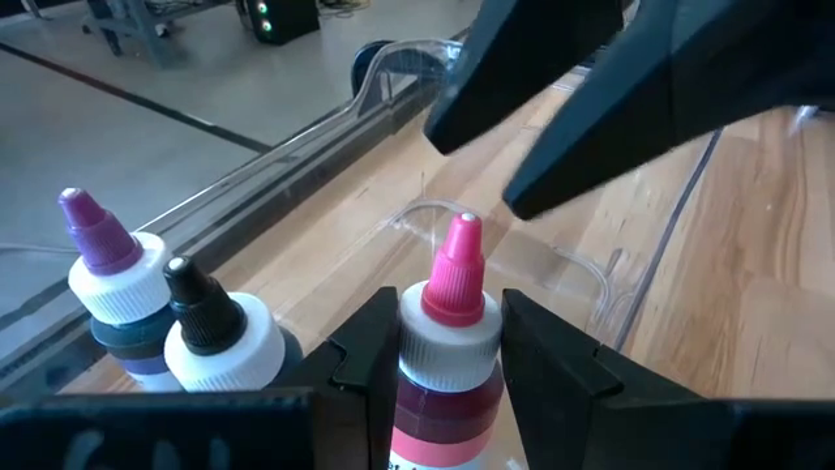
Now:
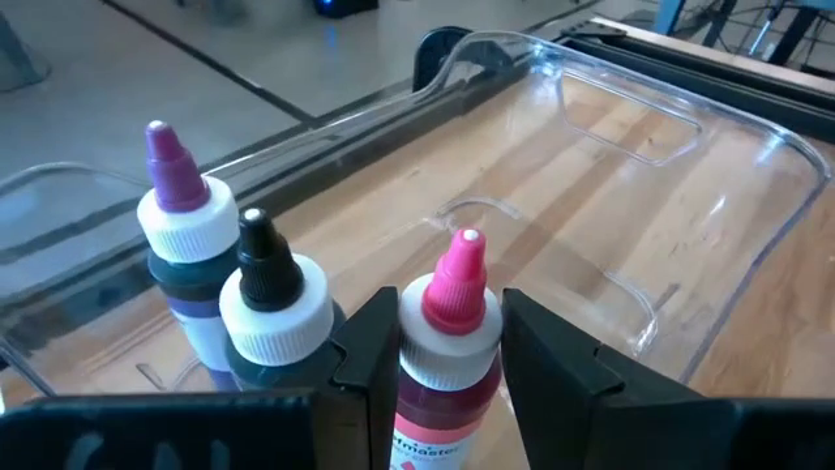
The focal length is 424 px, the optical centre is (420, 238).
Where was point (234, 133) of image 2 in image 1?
[192, 176]
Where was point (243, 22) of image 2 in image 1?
[186, 62]
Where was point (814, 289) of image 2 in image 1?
[757, 239]
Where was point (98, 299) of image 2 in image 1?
[46, 379]
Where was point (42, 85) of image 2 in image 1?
out of view
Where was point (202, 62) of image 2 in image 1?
[149, 109]
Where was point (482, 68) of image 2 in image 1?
[414, 77]
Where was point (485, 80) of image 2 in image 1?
[422, 88]
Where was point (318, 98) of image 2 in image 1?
[273, 127]
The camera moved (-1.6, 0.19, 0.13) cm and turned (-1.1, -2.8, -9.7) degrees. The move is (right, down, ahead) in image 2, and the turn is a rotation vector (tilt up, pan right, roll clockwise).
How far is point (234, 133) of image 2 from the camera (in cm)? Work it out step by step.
Match in image 1: (192, 176)
Lens distortion: small
Corrected for the turn = (192, 176) rotated by (1.1, 2.8, 9.7) degrees = (231, 134)
Shift in x = 231 - 234 = -3 px, too small to triangulate
Depth ≈ 191.0 cm
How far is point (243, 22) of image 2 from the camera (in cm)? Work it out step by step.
Match in image 1: (186, 62)
Lens distortion: small
Corrected for the turn = (186, 62) rotated by (1.1, 2.8, 9.7) degrees = (243, 22)
Shift in x = 243 - 243 = 0 px, too small to triangulate
Depth ≈ 296.8 cm
